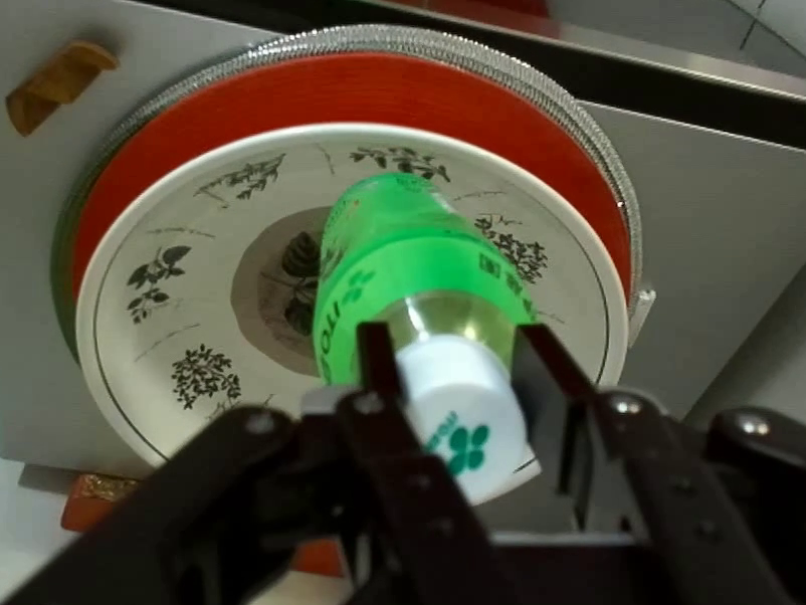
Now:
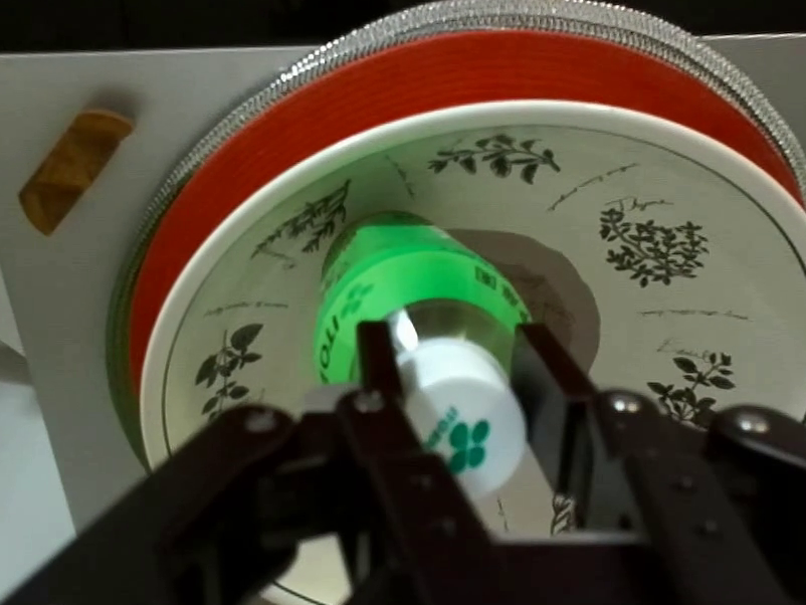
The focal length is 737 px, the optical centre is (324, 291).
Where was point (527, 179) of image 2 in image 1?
[424, 181]
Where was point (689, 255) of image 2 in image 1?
[533, 266]
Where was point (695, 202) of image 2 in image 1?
[541, 231]
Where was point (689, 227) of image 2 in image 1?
[536, 246]
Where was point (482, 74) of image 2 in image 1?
[408, 93]
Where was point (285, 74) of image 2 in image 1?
[252, 52]
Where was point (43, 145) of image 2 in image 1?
[34, 58]
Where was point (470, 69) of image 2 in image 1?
[399, 87]
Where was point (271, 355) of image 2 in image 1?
[194, 272]
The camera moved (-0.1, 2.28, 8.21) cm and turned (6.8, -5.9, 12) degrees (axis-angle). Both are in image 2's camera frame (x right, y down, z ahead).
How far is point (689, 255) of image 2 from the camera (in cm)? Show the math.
Same point in image 1: (533, 266)
Lens distortion: small
With the camera's turn undone = (533, 266) rotated by (-6.8, 5.9, -12) degrees = (616, 301)
Disparity in x = 616 − 689 = -73 px
Pixels from centre = 616 − 324 = 292 px
Depth = (focal length × move right − pixels from centre × move ahead) ÷ disparity = (737 × (-0.1) − 292 × 8.21) ÷ (-73) = (-73.7 − 2397.32) ÷ (-73) = -2471.02 ÷ (-73) = 33.8 cm
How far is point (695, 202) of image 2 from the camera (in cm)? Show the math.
Same point in image 1: (541, 231)
Lens distortion: small
With the camera's turn undone = (541, 231) rotated by (-6.8, 5.9, -12) degrees = (615, 264)
Disparity in x = 615 − 695 = -80 px
Pixels from centre = 615 − 324 = 291 px
Depth = (focal length × move right − pixels from centre × move ahead) ÷ disparity = (737 × (-0.1) − 291 × 8.21) ÷ (-80) = (-73.7 − 2389.11) ÷ (-80) = -2462.81 ÷ (-80) = 30.8 cm
